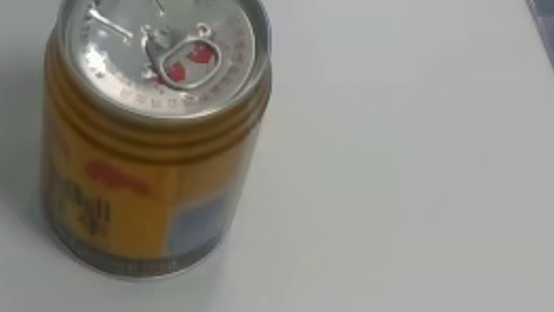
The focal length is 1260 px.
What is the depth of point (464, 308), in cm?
40.2
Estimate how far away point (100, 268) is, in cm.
39.8
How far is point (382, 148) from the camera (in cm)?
43.5
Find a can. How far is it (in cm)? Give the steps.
Location: (159, 41)
Edge pixels: (45, 111), (262, 116)
Size in pixels = √((262 - 45)² + (116 - 111)²) = 217 px
Real size ≈ 6.1 cm
Depth = focal length · real size / size in pixels = 1260 · 6.1 / 217 = 35.4 cm
